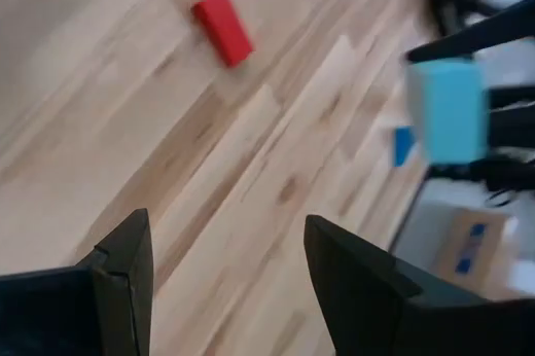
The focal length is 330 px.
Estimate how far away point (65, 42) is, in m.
0.226
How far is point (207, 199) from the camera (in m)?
0.310
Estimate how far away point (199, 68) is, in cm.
28.9
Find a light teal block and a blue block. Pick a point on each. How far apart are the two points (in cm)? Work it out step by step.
Light teal block: at (455, 146), depth ~ 16.6 cm
Blue block: at (404, 140), depth ~ 49.5 cm
Gap in the image plane ~ 15.7 cm
Depth gap = 49.5 - 16.6 = 32.9 cm
Straight-line distance = sqrt(gap in the image plane**2 + depth gap**2) = sqrt(15.7**2 + 32.9**2) = 36.5 cm
